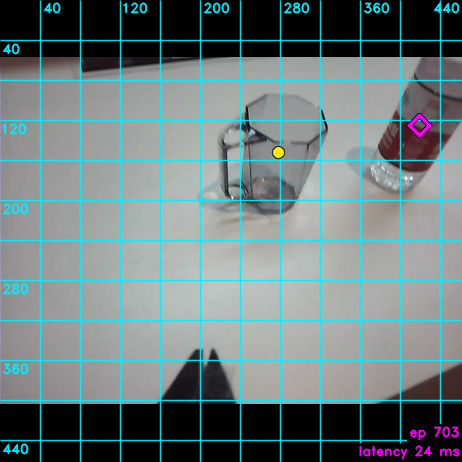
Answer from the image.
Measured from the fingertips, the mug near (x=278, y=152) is 24.2 cm away.
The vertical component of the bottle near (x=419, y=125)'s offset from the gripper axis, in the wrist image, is 0.9 cm up.
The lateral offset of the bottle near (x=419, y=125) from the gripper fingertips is 19.8 cm to the right.
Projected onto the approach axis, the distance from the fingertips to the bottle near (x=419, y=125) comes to 29.3 cm.
